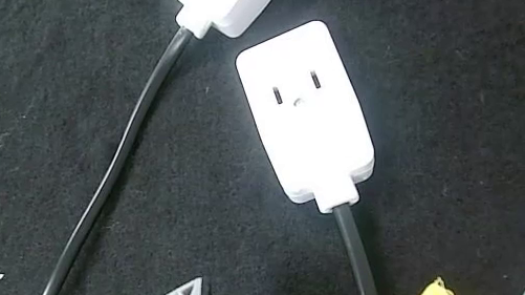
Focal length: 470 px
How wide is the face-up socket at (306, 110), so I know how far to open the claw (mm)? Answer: Best guess: 30 millimeters.
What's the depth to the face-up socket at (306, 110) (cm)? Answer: Estimated at 14.3 centimeters.
